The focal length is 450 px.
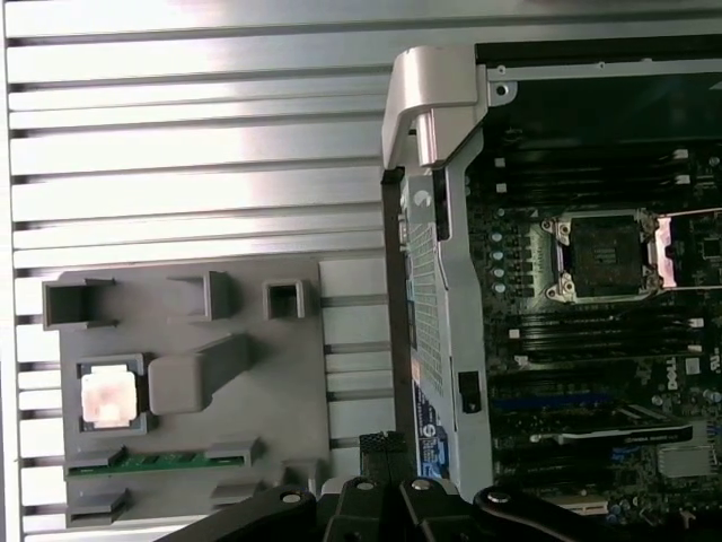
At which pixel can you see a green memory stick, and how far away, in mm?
(158, 461), 352 mm

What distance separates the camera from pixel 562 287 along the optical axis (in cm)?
36.3

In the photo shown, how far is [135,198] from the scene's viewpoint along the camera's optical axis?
38.1 centimetres

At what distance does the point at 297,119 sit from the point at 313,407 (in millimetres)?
245

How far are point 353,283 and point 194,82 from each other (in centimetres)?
22.2

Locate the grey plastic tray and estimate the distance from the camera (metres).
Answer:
[262, 395], 0.372 metres

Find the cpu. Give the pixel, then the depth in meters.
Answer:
[107, 398], 0.354 meters

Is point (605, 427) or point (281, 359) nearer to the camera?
point (605, 427)

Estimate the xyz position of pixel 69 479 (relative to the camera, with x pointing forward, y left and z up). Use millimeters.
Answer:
(363, 237, -167)

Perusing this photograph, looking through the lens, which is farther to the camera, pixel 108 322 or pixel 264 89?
pixel 264 89

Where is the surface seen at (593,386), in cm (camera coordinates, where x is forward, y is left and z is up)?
(36.2, -19.2, -9.0)

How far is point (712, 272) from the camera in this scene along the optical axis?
0.368m

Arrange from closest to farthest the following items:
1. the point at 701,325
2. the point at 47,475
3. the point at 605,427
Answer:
the point at 605,427, the point at 701,325, the point at 47,475

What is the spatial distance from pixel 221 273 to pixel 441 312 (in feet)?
0.682

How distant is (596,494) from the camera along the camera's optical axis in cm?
35.7

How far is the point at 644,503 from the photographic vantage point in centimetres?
36.2

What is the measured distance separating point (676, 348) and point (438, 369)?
242 mm

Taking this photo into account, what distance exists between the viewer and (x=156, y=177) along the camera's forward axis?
38.2cm

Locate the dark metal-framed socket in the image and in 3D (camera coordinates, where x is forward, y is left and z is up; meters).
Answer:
(597,255), at (0.364, -0.195, 0.016)

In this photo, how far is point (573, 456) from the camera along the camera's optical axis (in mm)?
359

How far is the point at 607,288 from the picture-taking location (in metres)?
0.365
